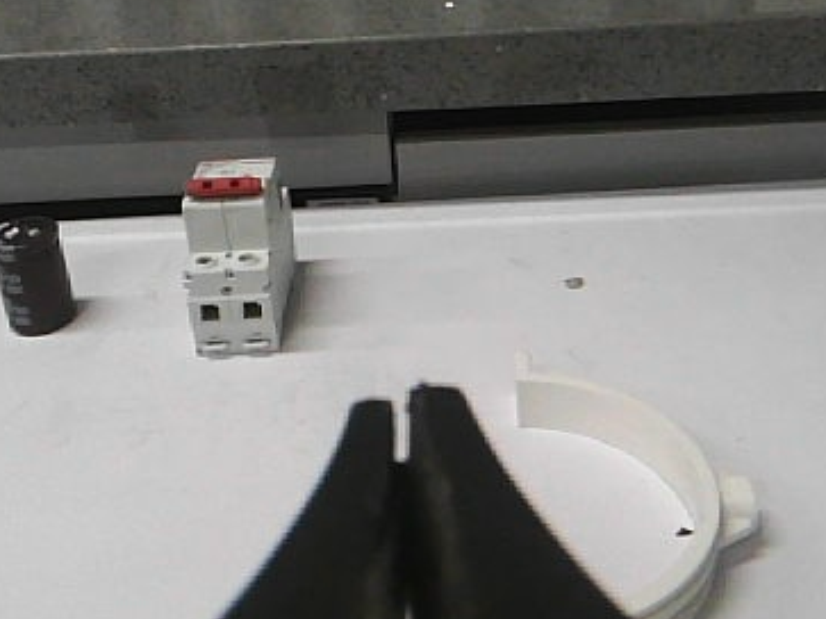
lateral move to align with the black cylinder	166 millimetres left
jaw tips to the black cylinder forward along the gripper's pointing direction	346 millimetres
